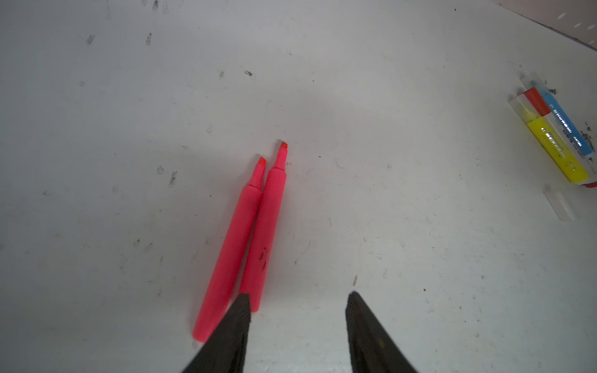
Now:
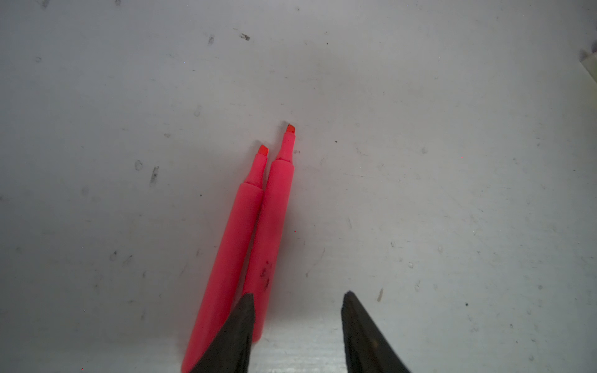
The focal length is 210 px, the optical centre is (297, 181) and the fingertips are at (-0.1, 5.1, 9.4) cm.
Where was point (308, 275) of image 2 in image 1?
[297, 263]
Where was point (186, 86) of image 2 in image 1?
[200, 109]
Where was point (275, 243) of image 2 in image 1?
[271, 235]
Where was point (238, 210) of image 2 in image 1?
[241, 207]
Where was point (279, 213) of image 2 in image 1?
[274, 211]
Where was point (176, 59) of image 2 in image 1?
[193, 88]
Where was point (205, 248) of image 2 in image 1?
[213, 238]
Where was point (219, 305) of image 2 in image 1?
[224, 282]
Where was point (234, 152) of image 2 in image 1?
[238, 162]
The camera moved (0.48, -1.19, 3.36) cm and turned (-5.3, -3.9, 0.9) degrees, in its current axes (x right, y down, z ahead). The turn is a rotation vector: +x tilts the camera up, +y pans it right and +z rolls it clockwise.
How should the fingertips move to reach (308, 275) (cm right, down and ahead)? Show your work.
Match in image 1: (297, 263)
Lens distortion: small
With the camera's turn undone = (297, 263) rotated by (5.3, 3.9, -0.9) degrees = (312, 241)
Disparity in y = 241 − 275 = -34 px
Pixels from centre = 241 − 181 = 60 px
Depth = (focal length × move down − pixels from centre × move ahead) ÷ disparity = (210 × (-1.19) − 60 × 3.36) ÷ (-34) = (-249.9 − 201.6) ÷ (-34) = -451.5 ÷ (-34) = 13.3 cm
Right of the camera ≈ 0.7 cm
Down from the camera ≈ 5.6 cm
From the fingertips = (right, down, depth) − fingertips = (0.7, 5.6, 13.3) − (-0.1, 5.1, 9.4) = (0.8, 0.5, 3.9) cm
If I closed now, would that point be between the fingertips? no
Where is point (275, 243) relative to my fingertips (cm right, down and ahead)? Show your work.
Match in image 1: (271, 235)
Lens distortion: small
With the camera's turn undone = (271, 235) rotated by (5.3, 3.9, -0.9) degrees = (286, 215)
Disparity in y = 215 − 243 = -28 px
Pixels from centre = 215 − 181 = 34 px
Depth = (focal length × move down − pixels from centre × move ahead) ÷ disparity = (210 × (-1.19) − 34 × 3.36) ÷ (-28) = (-249.9 − 114.24) ÷ (-28) = -364.14 ÷ (-28) = 13.0 cm
Right of the camera ≈ -1.3 cm
Down from the camera ≈ 3.5 cm
From the fingertips = (right, down, depth) − fingertips = (-1.3, 3.5, 13.0) − (-0.1, 5.1, 9.4) = (-1.2, -1.6, 3.6) cm
If I closed now, would that point be between the fingertips? no
